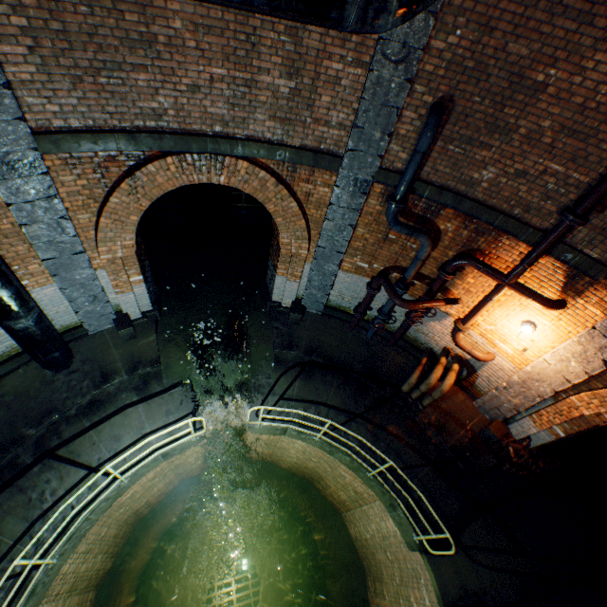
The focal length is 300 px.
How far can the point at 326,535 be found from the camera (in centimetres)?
1273

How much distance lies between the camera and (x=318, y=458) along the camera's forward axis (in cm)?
920

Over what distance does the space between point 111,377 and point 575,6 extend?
10.1 metres

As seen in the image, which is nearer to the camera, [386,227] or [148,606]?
[386,227]

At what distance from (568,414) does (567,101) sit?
5830 mm

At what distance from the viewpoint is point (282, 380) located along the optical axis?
7965mm

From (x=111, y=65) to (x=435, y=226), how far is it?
6.02 meters

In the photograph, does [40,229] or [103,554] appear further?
[103,554]

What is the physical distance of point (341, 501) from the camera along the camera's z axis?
32.8 ft

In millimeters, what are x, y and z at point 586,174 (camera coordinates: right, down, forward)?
(4354, -1977, 4668)

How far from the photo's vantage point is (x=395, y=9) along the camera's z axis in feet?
10.6

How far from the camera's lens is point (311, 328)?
891 cm

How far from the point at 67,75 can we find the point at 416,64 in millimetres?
4848

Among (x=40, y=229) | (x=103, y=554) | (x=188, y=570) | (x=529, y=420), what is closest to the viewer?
(x=40, y=229)

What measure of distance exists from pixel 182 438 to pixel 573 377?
8.12 m

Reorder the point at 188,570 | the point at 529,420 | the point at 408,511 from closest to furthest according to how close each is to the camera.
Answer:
the point at 408,511 < the point at 529,420 < the point at 188,570

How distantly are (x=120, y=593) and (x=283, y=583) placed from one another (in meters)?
6.93

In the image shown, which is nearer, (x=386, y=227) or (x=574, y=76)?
(x=574, y=76)

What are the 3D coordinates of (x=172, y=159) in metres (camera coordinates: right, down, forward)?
(-2.28, -2.50, 5.27)

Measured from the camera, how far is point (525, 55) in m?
4.20

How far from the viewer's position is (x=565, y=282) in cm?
557

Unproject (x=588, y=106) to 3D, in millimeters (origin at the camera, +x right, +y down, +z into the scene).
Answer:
(3991, -2756, 4250)

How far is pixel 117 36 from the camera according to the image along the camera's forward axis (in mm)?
3992
